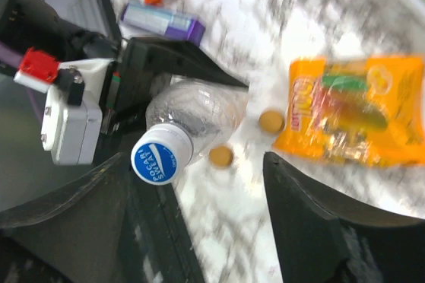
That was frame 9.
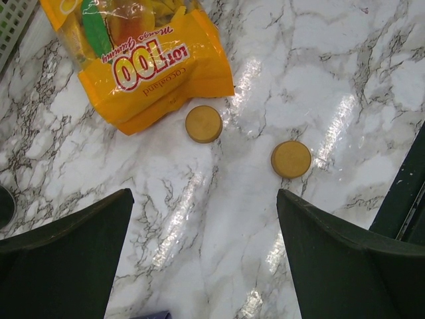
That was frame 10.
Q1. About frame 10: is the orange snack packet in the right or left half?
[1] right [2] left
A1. 2

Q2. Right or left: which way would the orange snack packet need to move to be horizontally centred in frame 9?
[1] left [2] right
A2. 1

